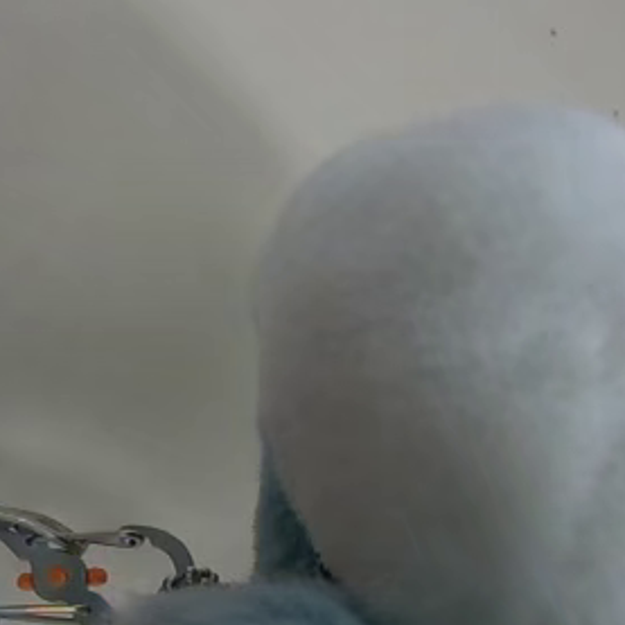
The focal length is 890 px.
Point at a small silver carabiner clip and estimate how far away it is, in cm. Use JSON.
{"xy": [59, 578], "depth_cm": 15.5}
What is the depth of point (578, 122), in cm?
6.9
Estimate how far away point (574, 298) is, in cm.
6.2
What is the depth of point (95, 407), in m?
0.170
